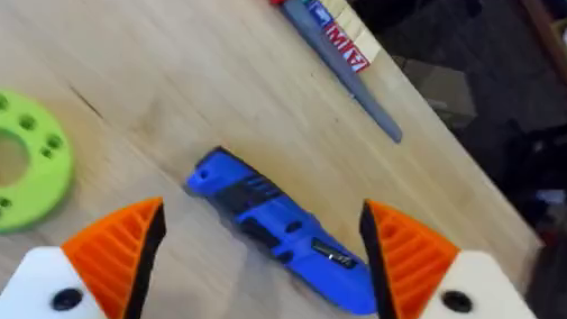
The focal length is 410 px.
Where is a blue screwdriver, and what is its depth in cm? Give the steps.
Position in the image: (280, 233)
Edges: (273, 255), (307, 212)
Size in pixels = sqrt((307 - 273)^2 + (255 - 212)^2) = 55 px
Real size ≈ 4.5 cm
Distance from the camera = focal length * real size / size in pixels = 410 * 4.5 / 55 = 33.5 cm
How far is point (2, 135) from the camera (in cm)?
26.6
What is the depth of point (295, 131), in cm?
40.2
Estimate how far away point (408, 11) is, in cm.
132.9
